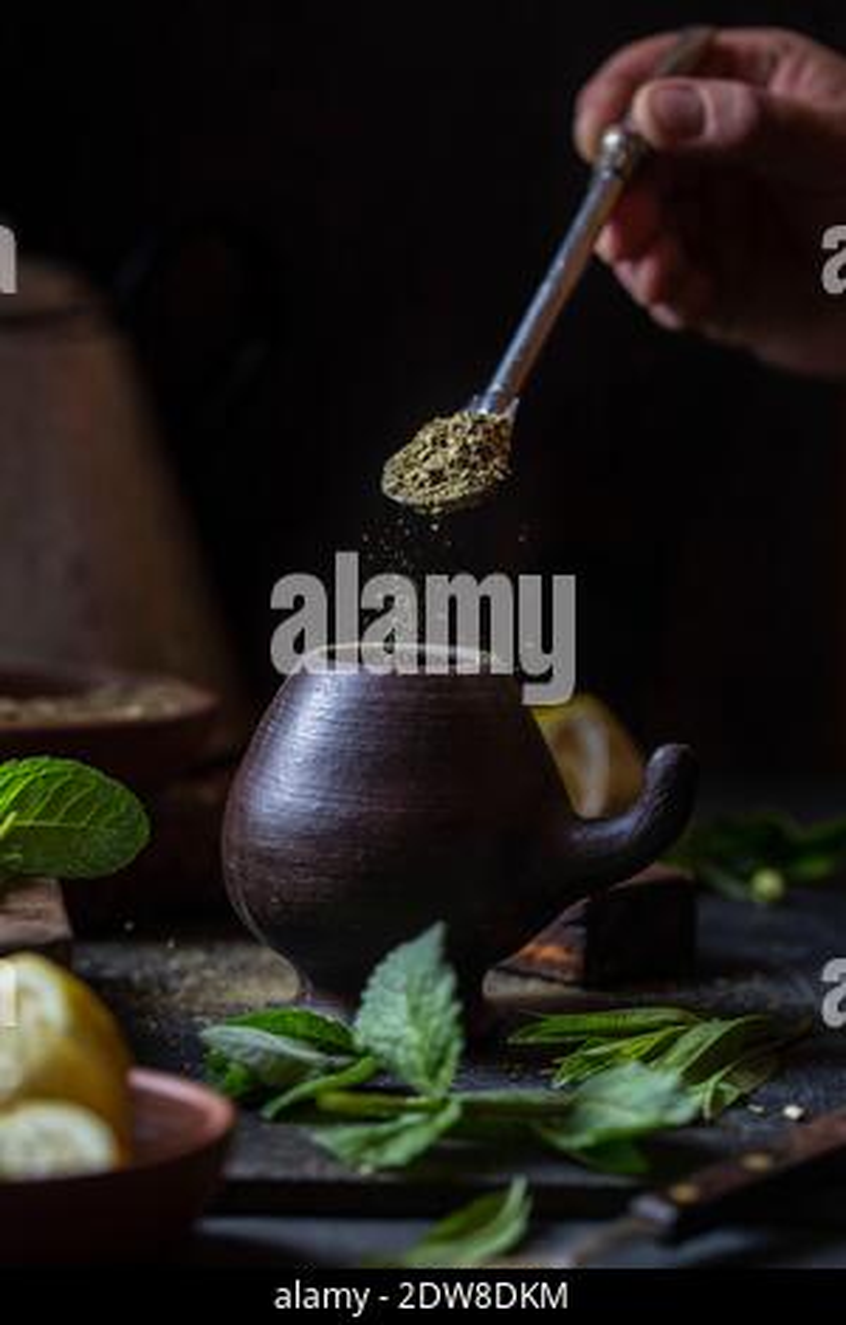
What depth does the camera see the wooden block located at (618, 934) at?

3.6 feet

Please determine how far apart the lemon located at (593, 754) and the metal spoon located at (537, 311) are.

0.7 feet

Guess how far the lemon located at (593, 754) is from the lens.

4.2 feet

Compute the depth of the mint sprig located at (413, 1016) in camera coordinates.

2.9 feet

